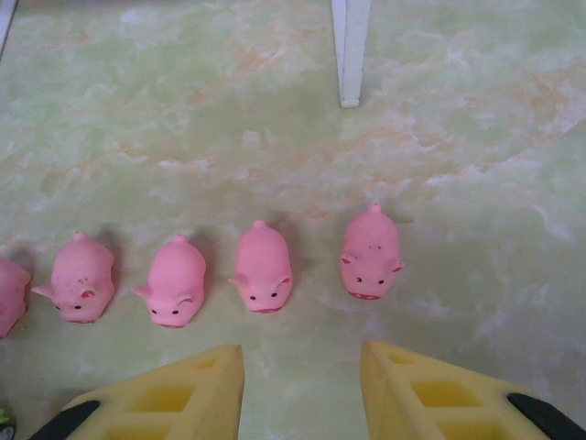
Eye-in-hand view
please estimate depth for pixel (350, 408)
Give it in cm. 18.4 cm.
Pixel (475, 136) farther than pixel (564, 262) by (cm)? 3.1 cm.
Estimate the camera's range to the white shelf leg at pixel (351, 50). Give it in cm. 19.6 cm.
